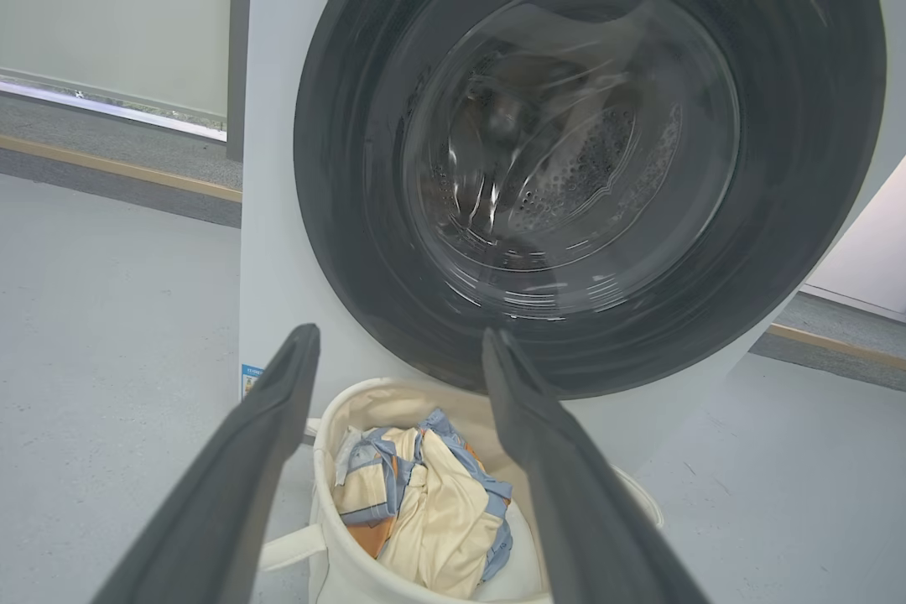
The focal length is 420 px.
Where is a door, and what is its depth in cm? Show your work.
Pixel: (348, 210)
Edges: (299, 198), (854, 198)
Size in the image = 854 - 299 = 555 px
True size ~ 48.3 cm
Distance = focal length * true size / size in the image = 420 * 48.3 / 555 = 36.6 cm
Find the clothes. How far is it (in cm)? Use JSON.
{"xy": [415, 503], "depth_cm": 42.5}
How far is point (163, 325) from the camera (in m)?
0.803
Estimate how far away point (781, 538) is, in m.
0.701
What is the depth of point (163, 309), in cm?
84.1
